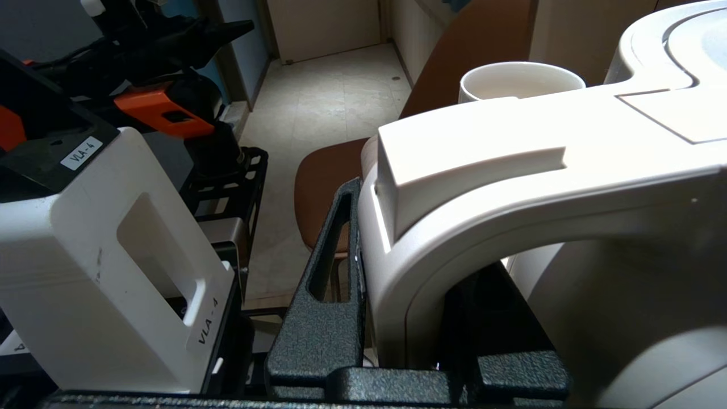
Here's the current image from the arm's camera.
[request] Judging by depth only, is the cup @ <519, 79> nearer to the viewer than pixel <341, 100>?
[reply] Yes.
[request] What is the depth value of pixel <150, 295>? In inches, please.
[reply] About 13.3 inches.
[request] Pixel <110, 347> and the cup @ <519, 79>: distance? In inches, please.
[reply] About 17.5 inches.
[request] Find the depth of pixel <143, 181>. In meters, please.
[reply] About 0.349 meters.
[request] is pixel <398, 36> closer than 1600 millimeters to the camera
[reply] No.
